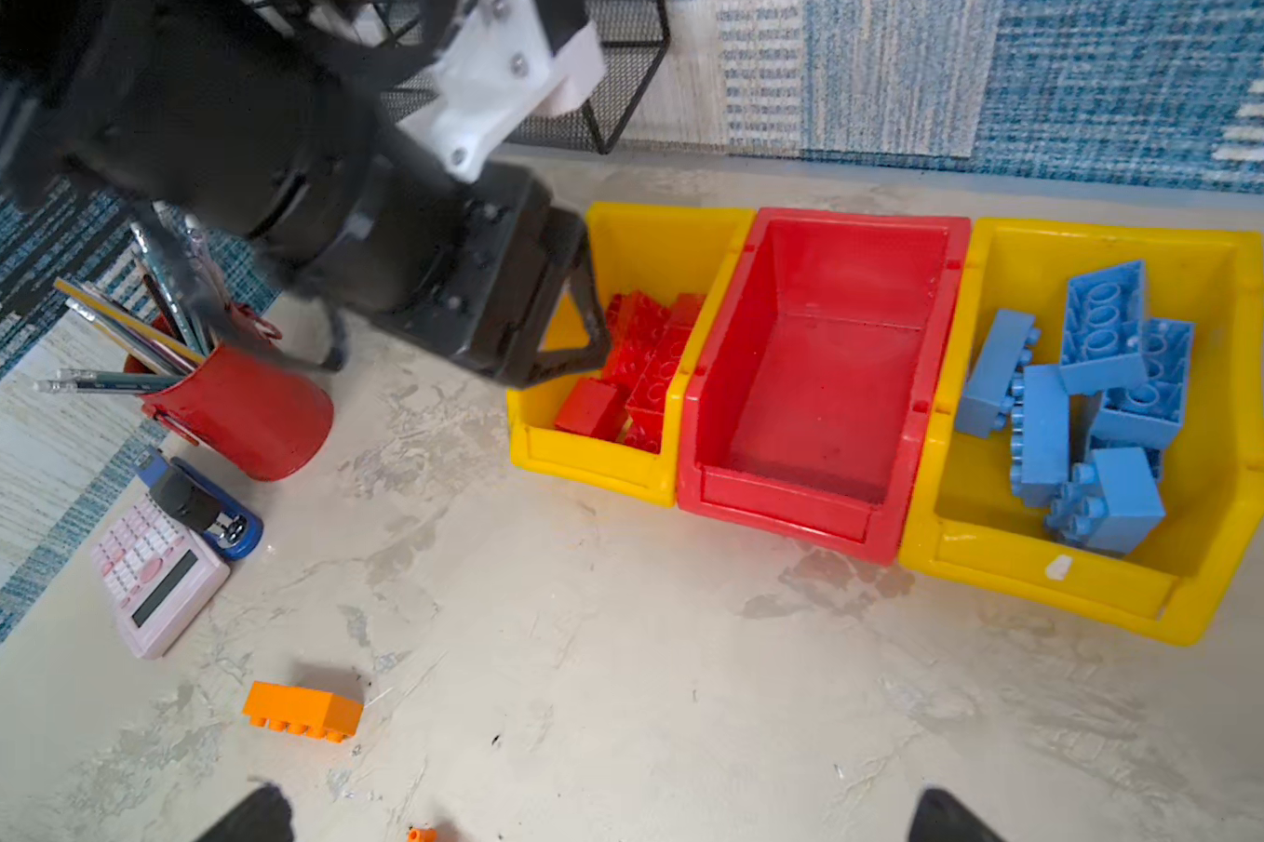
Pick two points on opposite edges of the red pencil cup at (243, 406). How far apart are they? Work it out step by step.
Actual size ≈ 11.0 cm
Opposite edges: (190, 374), (318, 451)
Size in the image = √((318 - 190)² + (451 - 374)²) = 149 px
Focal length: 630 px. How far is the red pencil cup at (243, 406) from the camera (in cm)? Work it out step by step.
Depth = focal length · actual size / size in the image = 630 · 11.0 / 149 = 46.5 cm
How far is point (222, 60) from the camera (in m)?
0.154
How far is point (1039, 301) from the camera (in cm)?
35.5
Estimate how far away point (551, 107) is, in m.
0.251
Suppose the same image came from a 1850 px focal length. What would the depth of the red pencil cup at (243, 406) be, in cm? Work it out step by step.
Depth = focal length · actual size / size in the image = 1850 · 11.0 / 149 = 136.6 cm
